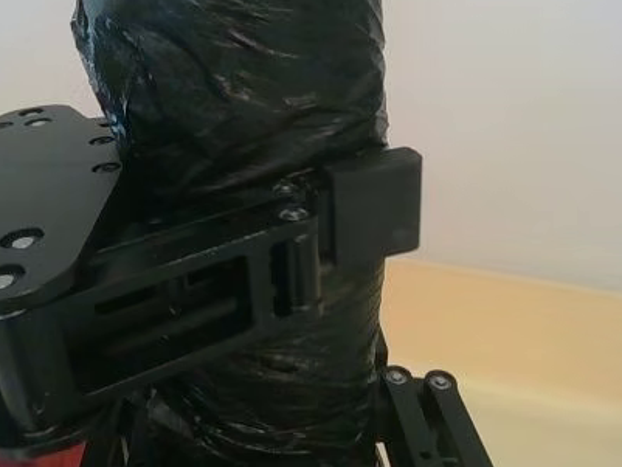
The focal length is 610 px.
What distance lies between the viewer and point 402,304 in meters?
0.401

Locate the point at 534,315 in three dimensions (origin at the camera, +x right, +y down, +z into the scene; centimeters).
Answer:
(13.5, 5.0, 39.2)

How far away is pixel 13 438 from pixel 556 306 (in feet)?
1.197

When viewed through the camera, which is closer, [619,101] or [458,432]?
[458,432]

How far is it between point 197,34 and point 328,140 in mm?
29

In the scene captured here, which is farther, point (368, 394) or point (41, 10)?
point (41, 10)

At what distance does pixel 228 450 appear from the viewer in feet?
0.416

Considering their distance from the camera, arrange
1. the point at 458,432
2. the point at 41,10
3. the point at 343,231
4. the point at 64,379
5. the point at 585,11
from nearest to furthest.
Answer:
the point at 64,379 < the point at 343,231 < the point at 458,432 < the point at 585,11 < the point at 41,10

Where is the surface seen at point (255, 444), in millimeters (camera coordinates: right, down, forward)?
(-12, 43, 127)

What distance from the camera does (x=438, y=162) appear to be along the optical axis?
441 millimetres

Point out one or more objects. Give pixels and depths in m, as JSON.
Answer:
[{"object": "garbage bag", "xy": [244, 44], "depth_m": 0.093}]

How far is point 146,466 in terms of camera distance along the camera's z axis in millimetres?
122

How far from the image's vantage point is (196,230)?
0.322 feet

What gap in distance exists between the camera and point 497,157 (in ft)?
1.402

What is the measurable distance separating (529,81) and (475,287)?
13.6 cm

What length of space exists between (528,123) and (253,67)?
356mm

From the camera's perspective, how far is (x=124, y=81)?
87 mm

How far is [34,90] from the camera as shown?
487mm
